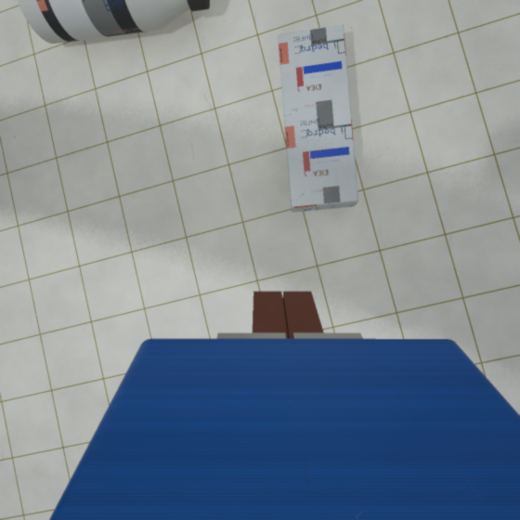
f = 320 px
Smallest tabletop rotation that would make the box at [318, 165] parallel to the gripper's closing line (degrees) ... 86
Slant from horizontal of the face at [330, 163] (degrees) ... 0
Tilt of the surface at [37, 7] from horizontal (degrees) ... 43
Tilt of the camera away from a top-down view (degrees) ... 7
